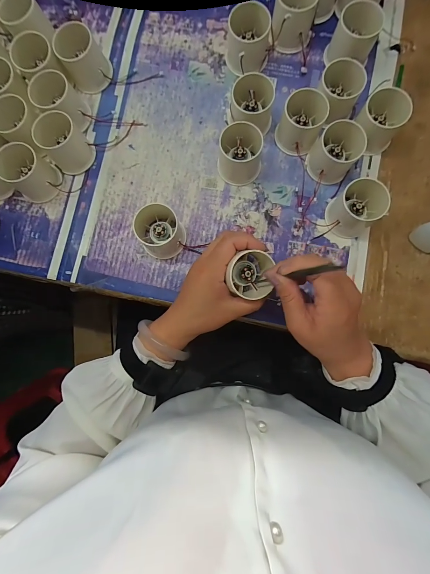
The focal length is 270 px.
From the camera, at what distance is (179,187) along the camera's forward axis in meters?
0.366

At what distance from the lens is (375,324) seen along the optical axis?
33.1 centimetres

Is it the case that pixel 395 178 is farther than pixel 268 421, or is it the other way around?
pixel 395 178

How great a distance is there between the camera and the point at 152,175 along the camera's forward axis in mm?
368

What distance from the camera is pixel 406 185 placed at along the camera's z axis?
1.150 feet

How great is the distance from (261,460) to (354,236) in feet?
0.917

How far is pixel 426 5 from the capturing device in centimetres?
37.3

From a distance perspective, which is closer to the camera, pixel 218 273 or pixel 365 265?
pixel 218 273

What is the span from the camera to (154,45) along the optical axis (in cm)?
37.9

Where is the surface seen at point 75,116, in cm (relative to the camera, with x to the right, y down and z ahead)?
(-18.2, -22.2, 35.8)

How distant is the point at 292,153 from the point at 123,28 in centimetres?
30.0

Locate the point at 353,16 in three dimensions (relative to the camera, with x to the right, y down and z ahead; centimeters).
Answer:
(16.5, -32.4, 32.7)

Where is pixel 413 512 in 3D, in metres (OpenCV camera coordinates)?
(0.134, 0.152, 0.184)

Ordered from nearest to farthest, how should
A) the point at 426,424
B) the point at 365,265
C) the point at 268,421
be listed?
the point at 268,421 < the point at 426,424 < the point at 365,265

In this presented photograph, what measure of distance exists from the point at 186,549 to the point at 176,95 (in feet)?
1.552

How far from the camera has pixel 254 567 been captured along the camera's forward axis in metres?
0.151

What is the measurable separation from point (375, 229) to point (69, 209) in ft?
1.310

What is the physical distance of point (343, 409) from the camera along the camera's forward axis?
31.0cm

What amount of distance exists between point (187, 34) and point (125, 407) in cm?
49.1

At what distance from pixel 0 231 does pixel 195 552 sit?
0.411 metres

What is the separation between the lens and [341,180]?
1.161ft

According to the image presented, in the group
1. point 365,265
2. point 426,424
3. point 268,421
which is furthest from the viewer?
point 365,265

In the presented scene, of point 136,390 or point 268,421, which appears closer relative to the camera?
point 268,421
